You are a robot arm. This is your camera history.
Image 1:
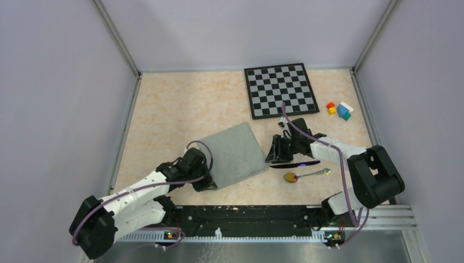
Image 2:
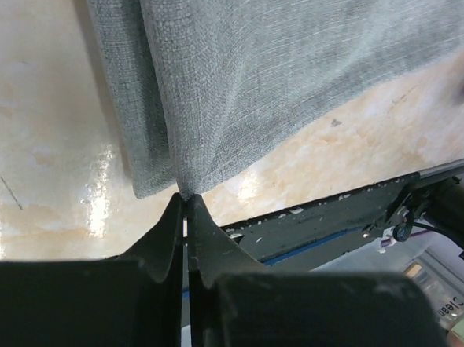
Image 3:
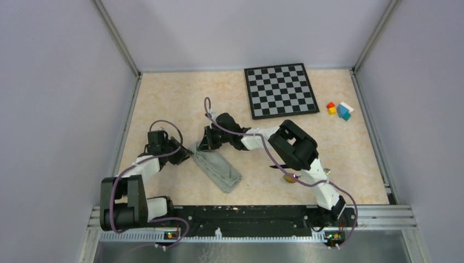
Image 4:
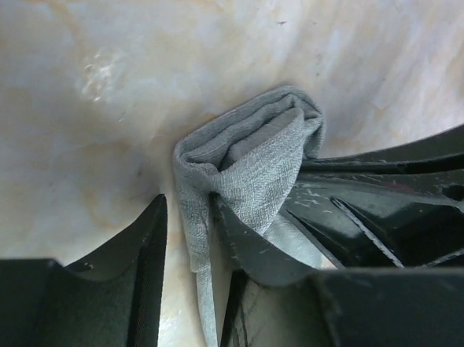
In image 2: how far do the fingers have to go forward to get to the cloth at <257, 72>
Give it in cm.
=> 4.5 cm.
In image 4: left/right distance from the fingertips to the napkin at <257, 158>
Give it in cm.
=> 2.9 cm to the right.
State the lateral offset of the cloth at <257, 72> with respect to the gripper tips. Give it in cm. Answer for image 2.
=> 3.1 cm to the right.
